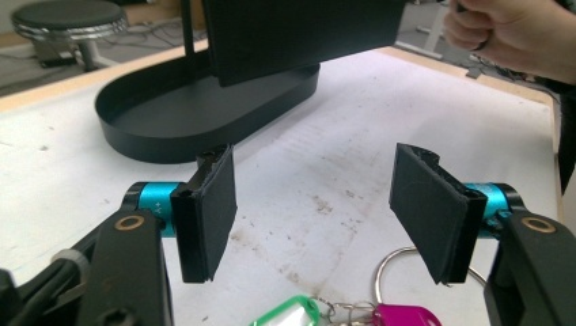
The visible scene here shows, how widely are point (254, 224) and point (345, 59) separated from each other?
390 millimetres

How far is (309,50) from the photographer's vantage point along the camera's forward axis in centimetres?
26.3

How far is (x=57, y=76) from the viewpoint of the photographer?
5.485ft

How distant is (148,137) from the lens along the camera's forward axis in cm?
25.0

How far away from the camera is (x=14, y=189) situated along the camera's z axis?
232 millimetres

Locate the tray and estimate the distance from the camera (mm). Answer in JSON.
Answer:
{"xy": [170, 129], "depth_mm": 311}

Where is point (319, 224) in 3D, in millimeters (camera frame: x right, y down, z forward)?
(25, 49, 234)

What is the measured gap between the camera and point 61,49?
1785 mm

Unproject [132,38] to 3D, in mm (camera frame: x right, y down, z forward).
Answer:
(-1189, -949, 2235)

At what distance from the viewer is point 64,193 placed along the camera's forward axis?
0.767 ft

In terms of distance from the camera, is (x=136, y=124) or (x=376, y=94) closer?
(x=136, y=124)

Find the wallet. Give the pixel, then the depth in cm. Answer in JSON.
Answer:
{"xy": [299, 34], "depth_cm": 24.9}

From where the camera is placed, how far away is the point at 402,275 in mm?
207

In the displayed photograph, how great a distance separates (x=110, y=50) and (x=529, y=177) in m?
2.401

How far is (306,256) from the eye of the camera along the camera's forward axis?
21.1 centimetres

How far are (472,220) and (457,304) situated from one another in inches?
6.27

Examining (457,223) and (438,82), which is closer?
(457,223)

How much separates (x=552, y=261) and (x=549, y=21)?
13.03 inches

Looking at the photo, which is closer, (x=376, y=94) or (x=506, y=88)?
(x=376, y=94)
